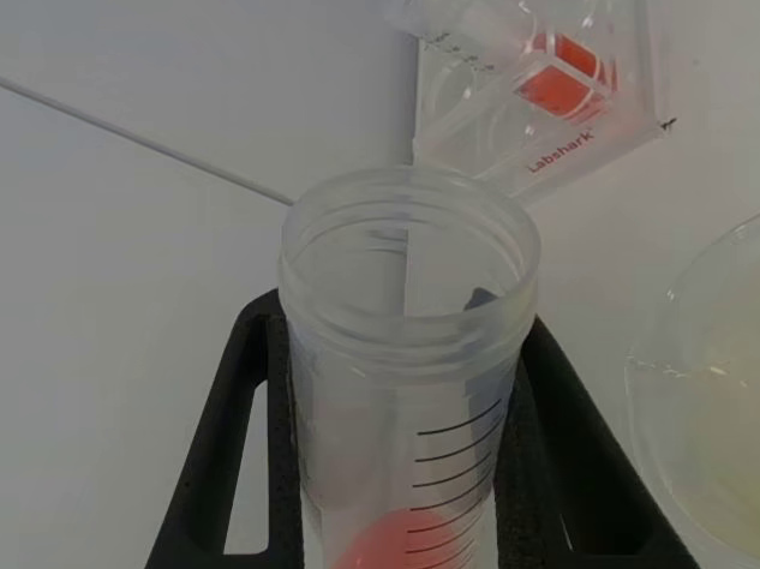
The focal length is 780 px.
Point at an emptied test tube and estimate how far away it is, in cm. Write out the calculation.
Pixel: (447, 6)
Opposite edges: (480, 71), (521, 6)
Span in pixels = √((521 - 480)² + (71 - 6)²) = 77 px
Real span ≈ 3.1 cm
Distance = focal length · real span / span in pixels = 780 · 3.1 / 77 = 31.4 cm
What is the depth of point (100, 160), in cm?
40.3
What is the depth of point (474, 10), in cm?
32.0
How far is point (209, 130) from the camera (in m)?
0.442
